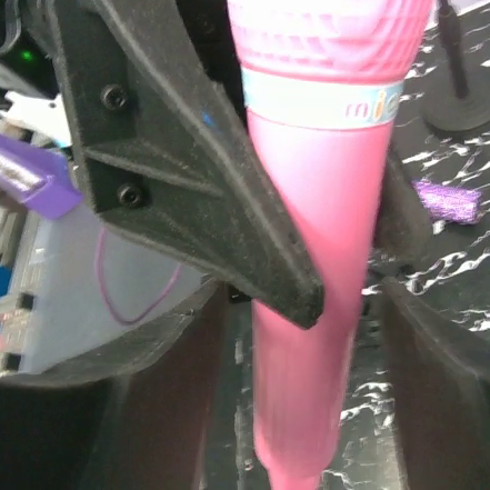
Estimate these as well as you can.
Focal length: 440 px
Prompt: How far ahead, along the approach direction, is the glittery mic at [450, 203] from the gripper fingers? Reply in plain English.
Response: Along the gripper's pointing direction, the glittery mic at [450, 203] lies ahead of the fingertips by 24.9 cm.

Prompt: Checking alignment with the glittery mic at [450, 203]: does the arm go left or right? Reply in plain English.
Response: Relative to the end effector, the glittery mic at [450, 203] falls on the right.

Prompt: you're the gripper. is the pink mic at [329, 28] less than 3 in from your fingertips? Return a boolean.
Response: false

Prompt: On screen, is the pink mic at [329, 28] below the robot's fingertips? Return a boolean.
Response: False.

